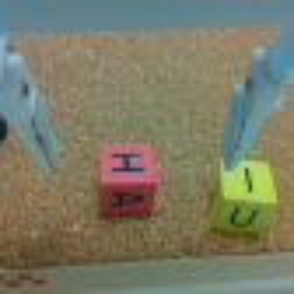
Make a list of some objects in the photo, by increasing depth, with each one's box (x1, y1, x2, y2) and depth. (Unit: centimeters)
- yellow letter cube: [210, 158, 276, 234], 23.1 cm
- red letter cube: [98, 144, 158, 214], 23.5 cm

